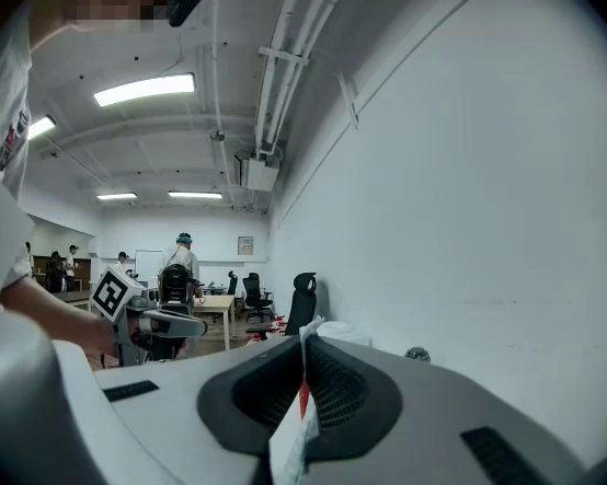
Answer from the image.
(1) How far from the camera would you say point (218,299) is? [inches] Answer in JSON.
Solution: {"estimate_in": 91.7}
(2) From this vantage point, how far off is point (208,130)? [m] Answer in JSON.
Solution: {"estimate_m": 2.360}
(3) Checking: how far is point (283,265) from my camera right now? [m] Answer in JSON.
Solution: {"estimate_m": 3.013}
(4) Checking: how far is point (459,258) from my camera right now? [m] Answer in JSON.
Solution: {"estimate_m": 0.401}
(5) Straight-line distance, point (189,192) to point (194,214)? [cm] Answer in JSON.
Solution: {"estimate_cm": 159.7}
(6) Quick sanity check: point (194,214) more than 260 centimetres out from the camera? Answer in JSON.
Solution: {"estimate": true}
